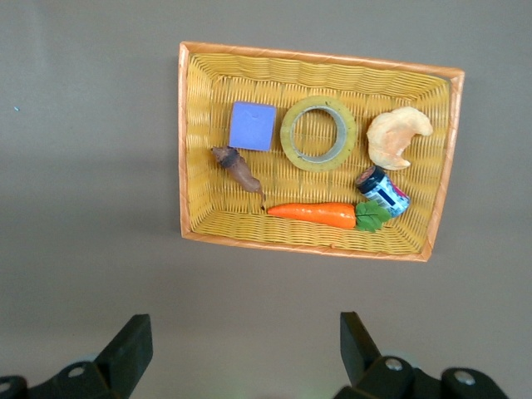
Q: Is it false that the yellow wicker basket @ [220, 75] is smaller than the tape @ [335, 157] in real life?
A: Yes.
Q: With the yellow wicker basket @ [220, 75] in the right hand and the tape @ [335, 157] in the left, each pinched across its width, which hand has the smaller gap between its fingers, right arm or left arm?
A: Left arm.
